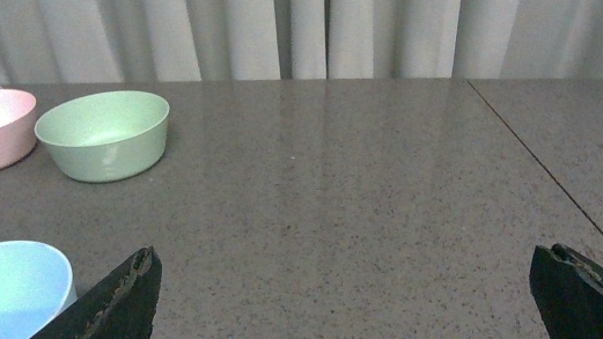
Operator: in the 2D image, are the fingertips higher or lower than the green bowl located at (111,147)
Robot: lower
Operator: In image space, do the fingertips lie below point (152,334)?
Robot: no
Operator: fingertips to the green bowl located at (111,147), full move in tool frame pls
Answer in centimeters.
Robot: left by 16.2, down by 11.7, forward by 25.7
